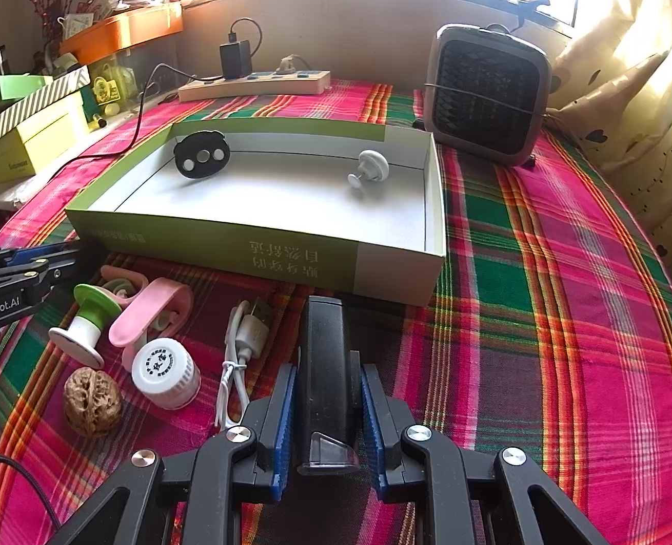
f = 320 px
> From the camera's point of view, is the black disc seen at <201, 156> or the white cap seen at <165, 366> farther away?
black disc
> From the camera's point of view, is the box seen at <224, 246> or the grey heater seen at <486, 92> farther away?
grey heater
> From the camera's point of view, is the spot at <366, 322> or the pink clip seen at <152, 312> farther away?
spot at <366, 322>
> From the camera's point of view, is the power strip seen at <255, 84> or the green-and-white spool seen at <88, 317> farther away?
power strip
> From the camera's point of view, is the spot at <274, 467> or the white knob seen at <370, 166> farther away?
white knob seen at <370, 166>
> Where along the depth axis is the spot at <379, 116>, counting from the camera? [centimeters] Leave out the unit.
35.3
